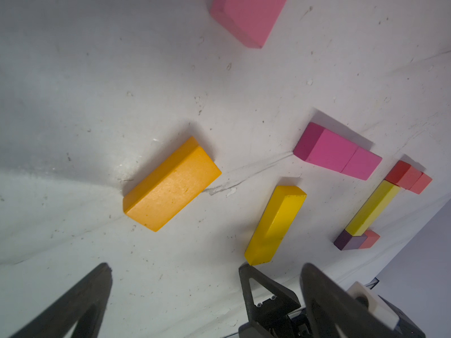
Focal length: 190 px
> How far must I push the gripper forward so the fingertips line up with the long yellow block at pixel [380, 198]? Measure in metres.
0.158 metres in the pointing direction.
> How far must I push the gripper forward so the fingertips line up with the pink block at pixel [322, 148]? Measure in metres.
0.082 metres in the pointing direction.
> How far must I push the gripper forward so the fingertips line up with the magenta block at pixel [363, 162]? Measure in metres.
0.110 metres in the pointing direction.
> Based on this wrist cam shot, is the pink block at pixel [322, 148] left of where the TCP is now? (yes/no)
No.
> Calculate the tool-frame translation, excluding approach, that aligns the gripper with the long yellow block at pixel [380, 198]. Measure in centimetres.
Shift 24.5 centimetres to the right and 7.2 centimetres down.
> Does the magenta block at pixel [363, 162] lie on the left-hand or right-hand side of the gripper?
For the magenta block at pixel [363, 162], it's right.
